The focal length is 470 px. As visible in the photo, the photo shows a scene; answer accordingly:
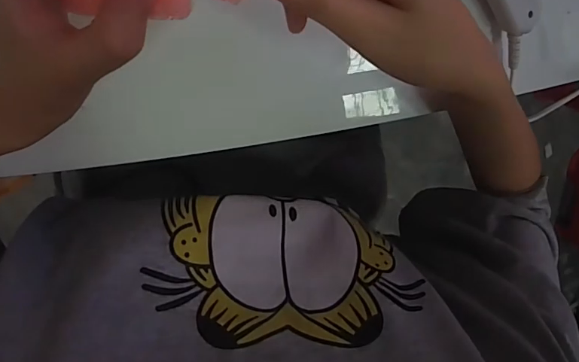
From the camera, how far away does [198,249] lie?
0.912 ft

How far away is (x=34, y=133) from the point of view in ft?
0.606

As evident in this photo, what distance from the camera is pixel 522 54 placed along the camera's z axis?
0.300 m

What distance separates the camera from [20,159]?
251mm

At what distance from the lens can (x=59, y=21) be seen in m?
0.146

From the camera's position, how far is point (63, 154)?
0.261 metres
